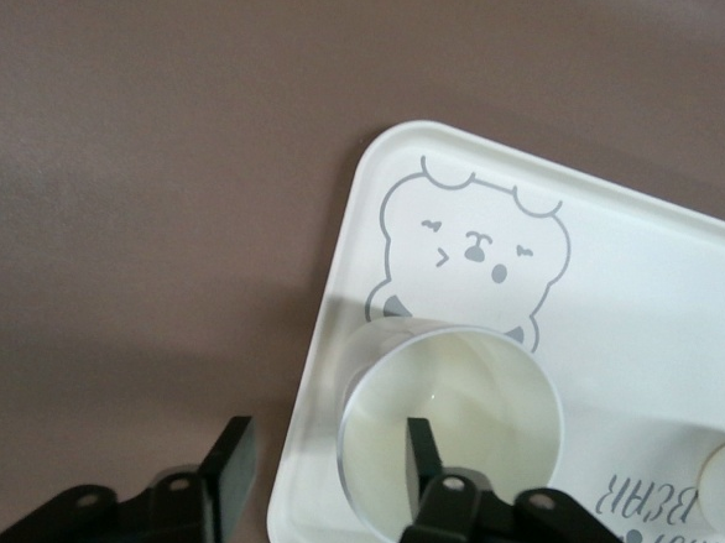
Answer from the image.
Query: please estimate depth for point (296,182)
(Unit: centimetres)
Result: 22.1 cm.
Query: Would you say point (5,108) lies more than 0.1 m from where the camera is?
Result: Yes.
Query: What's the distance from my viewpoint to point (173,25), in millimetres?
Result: 206 mm.
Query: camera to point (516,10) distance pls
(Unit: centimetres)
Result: 23.7 cm.
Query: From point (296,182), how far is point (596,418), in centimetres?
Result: 20.2 cm.
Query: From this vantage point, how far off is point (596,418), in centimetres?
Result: 25.9 cm.
